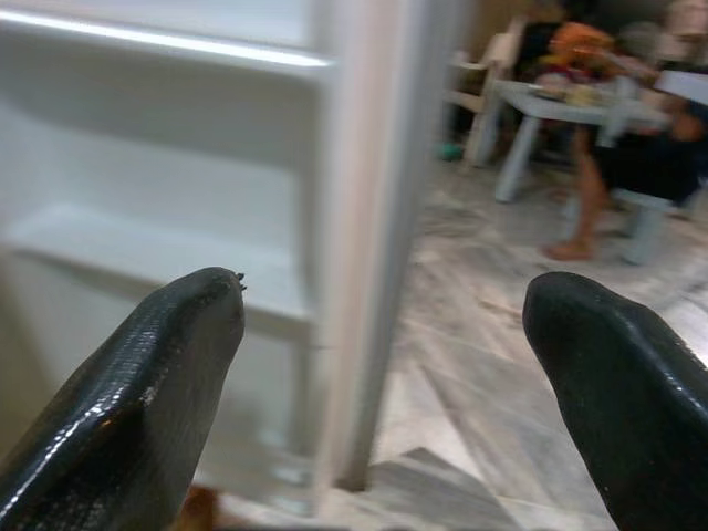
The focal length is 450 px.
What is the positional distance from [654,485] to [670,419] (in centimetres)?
1.1

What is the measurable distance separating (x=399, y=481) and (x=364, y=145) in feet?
2.593

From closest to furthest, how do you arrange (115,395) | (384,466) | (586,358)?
(115,395) < (586,358) < (384,466)

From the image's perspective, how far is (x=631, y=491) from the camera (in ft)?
0.225

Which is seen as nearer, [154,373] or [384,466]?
[154,373]

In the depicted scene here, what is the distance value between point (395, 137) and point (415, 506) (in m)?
0.787

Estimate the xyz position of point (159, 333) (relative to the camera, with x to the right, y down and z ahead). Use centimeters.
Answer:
(-3.0, 1.0, 6.9)

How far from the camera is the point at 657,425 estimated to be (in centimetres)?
6.3

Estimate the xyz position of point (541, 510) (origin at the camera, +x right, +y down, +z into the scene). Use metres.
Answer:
(0.383, 0.506, 0.927)

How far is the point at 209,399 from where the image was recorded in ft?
0.253

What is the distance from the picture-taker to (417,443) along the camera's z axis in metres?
1.015

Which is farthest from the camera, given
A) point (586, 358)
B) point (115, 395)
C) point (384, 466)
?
point (384, 466)

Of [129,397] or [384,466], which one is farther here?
[384,466]

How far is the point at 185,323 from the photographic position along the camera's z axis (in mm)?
73

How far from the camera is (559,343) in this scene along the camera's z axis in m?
0.087

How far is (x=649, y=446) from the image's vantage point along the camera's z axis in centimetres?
6.5

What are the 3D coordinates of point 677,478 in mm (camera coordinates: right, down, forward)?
(47, 31, 65)

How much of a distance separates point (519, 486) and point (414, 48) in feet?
3.074

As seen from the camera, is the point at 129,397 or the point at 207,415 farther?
the point at 207,415

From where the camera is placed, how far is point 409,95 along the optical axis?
377mm

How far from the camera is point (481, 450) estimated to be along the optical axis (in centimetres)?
101.9

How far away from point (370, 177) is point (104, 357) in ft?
1.176
